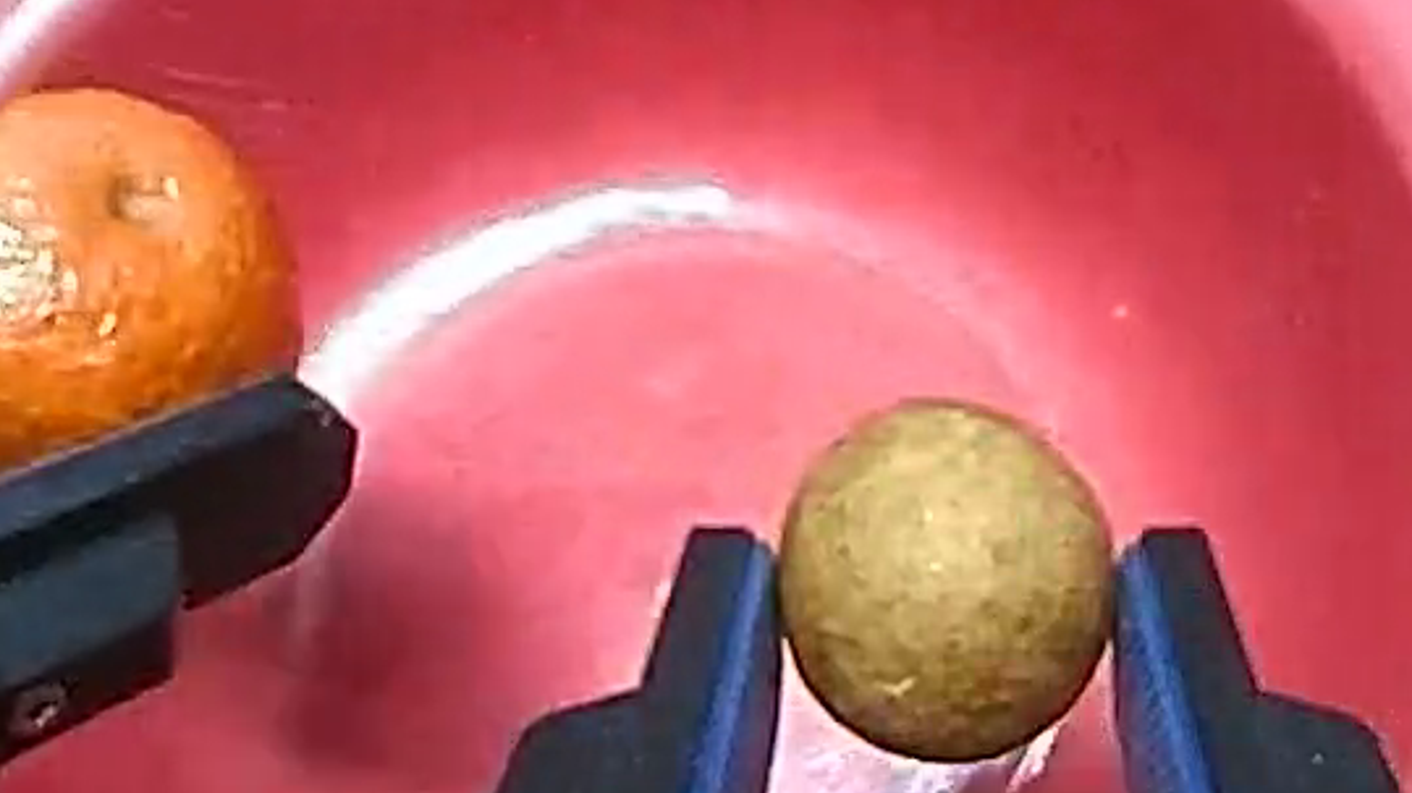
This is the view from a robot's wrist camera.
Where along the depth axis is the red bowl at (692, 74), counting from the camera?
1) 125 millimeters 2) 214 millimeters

2

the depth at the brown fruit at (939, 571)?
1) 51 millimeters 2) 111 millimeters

2

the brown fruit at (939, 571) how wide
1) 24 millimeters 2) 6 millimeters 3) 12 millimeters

1

